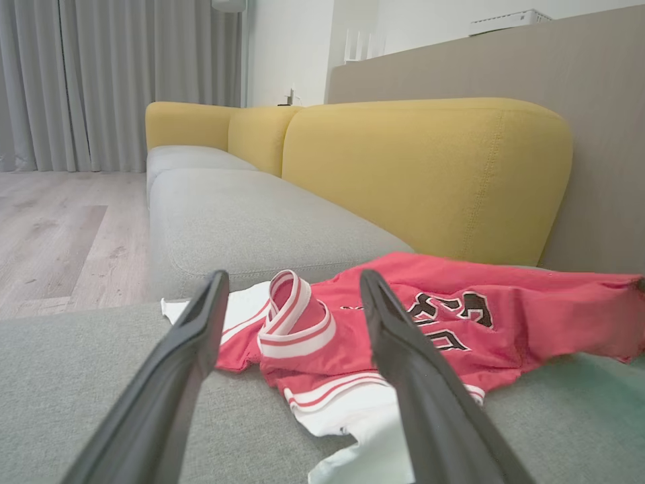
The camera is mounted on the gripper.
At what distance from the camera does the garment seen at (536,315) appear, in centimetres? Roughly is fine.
29 centimetres
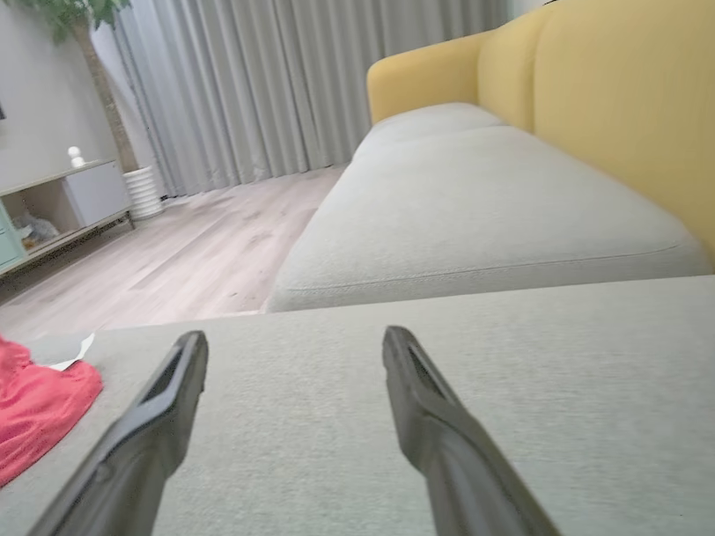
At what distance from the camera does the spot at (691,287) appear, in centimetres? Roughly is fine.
38 centimetres
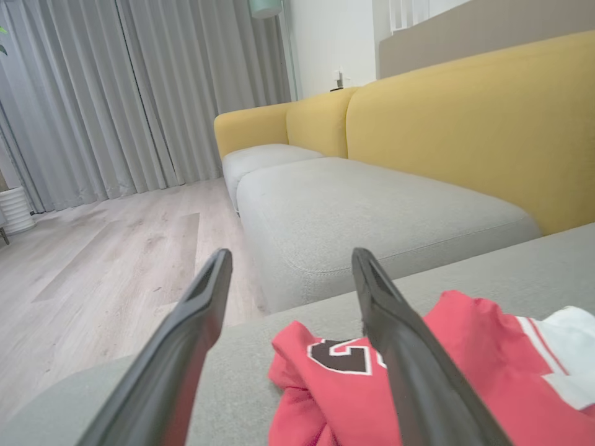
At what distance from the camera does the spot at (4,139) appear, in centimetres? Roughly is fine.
284 centimetres
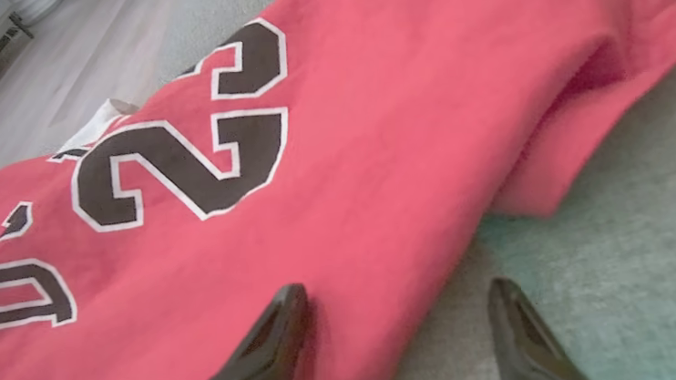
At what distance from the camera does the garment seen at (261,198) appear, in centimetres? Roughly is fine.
14 centimetres
